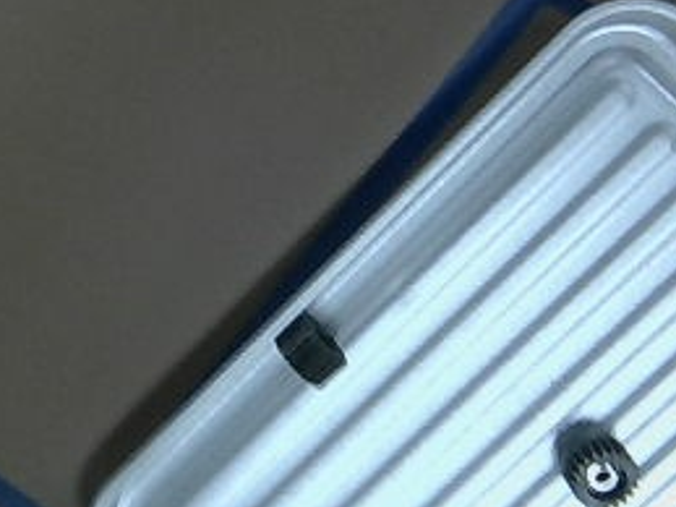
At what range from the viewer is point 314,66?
0.38 metres

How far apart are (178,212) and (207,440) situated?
3.04 inches

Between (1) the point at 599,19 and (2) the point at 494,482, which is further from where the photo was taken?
(2) the point at 494,482

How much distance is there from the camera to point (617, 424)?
412mm

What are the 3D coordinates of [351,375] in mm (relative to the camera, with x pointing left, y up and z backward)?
(-4, -39, -403)

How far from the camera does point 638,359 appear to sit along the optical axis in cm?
40.8

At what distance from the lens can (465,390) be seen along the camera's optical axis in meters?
0.41

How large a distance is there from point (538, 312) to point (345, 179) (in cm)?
7.5

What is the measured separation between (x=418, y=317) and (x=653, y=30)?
4.52 inches

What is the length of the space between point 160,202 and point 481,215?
10.2cm

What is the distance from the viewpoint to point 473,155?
387 mm

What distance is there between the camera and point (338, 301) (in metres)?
0.40

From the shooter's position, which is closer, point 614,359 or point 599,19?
point 599,19

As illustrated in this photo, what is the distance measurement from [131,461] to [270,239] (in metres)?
0.09

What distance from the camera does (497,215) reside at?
39.4 centimetres

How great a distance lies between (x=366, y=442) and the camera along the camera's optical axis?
409 millimetres

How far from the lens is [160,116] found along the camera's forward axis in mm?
381

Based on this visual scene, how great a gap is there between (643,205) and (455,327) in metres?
0.07

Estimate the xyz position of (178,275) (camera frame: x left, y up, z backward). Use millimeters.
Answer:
(52, -7, -394)

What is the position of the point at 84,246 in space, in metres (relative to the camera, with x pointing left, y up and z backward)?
(0.082, 0.002, -0.390)
